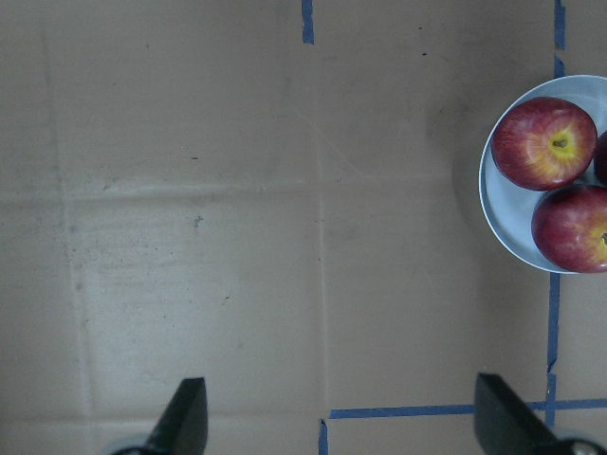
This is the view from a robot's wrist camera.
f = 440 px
Q: How should I move, left or right, to get my gripper in line with the pinkish-red apple at (544, 137)?
A: The pinkish-red apple at (544, 137)? right.
Q: Forward gap along the approach axis between gripper tips and the pinkish-red apple at (544, 137)?
A: About 20.6 centimetres along the axis.
Q: On the wrist camera, does the arm need to shift up or down to be pointed dead at the pinkish-red apple at (544, 137)?
A: Up, toward the pinkish-red apple at (544, 137).
